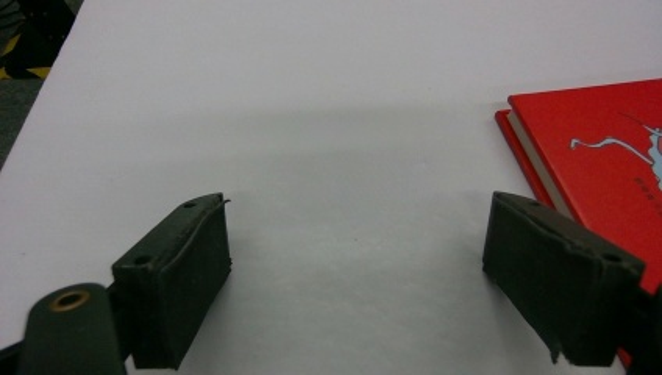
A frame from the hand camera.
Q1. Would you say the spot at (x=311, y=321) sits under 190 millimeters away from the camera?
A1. Yes

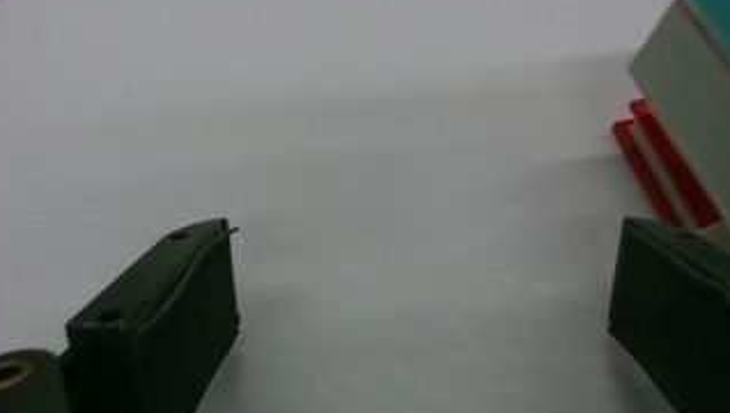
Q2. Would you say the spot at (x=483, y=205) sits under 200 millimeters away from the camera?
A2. Yes

